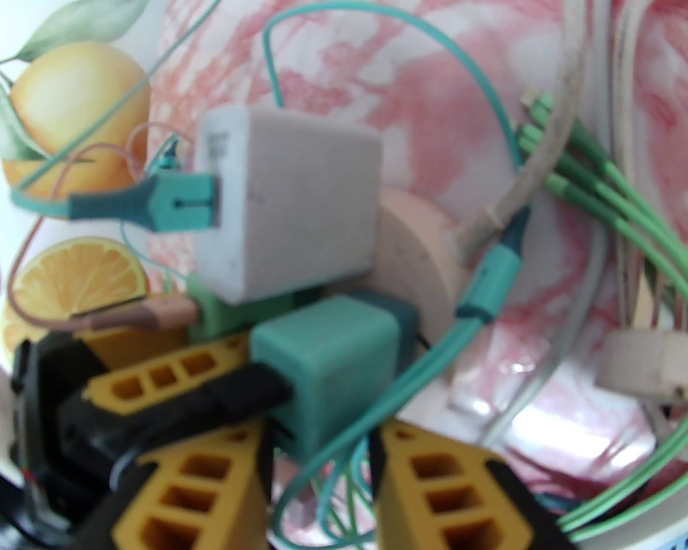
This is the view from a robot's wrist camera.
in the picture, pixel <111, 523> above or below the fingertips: Below.
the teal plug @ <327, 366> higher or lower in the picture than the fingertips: Higher.
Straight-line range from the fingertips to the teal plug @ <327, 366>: 1.1 in.
